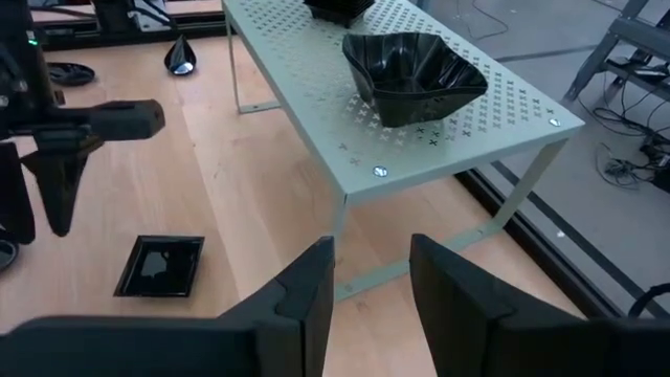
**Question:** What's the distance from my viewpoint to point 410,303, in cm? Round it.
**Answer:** Around 32 cm.

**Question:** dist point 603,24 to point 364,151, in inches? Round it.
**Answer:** Around 179 in.

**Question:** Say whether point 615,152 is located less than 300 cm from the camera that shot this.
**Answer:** Yes.

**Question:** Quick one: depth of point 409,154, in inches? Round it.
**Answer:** Around 9 in.

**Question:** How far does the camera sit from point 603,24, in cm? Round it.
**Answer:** Around 345 cm.

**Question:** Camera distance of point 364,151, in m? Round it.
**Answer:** Around 0.23 m.

